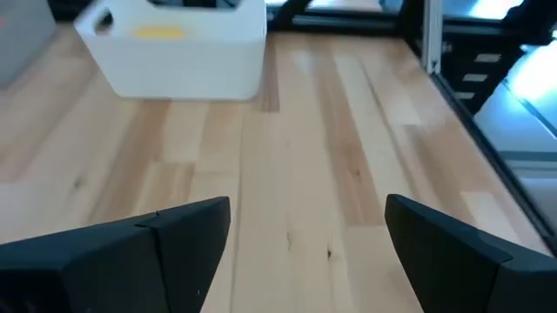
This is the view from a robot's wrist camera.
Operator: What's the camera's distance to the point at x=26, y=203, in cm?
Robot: I'd say 24.4cm.
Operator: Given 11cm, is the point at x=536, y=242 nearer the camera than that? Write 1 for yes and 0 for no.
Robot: 0
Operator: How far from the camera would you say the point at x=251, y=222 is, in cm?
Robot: 24.9cm, roughly.
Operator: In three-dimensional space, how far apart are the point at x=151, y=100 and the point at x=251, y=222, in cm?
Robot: I get 20.9cm.
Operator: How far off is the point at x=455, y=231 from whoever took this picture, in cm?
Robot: Its depth is about 7.2cm.
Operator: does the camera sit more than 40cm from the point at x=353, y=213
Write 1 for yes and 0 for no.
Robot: 0
